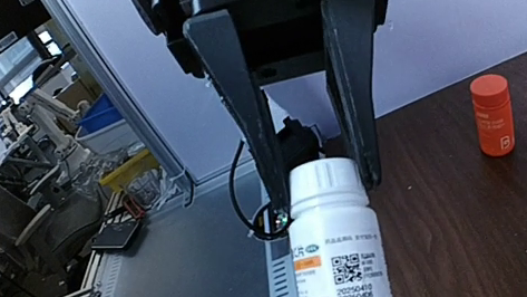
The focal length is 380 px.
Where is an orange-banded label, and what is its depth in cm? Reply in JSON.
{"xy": [308, 264], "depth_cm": 12.1}
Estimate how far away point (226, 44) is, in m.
0.131
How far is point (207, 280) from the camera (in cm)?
56.6
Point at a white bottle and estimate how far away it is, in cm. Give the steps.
Pixel: (335, 237)
Edge pixels: (292, 251), (380, 234)
Size in pixels = √((380 − 292)² + (251 − 234)²) = 90 px
Physical size ≈ 3.0 cm
Depth = focal length × physical size ÷ size in pixels = 380 × 3.0 ÷ 90 = 12.7 cm
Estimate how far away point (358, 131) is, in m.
0.131
